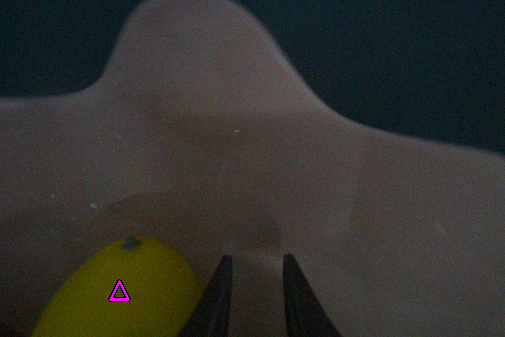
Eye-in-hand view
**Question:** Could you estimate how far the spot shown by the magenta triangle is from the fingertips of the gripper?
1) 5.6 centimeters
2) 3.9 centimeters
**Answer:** 1

